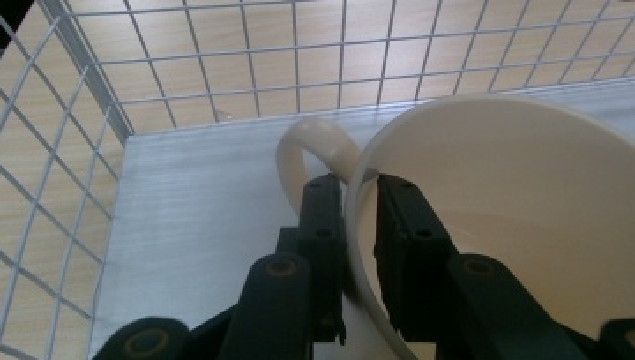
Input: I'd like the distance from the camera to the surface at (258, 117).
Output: Maybe 23.7 centimeters.
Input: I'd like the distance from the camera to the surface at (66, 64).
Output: Maybe 29.0 centimeters.
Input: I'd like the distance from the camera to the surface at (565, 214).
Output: Maybe 15.7 centimeters.
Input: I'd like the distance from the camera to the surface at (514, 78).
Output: Maybe 27.6 centimeters.
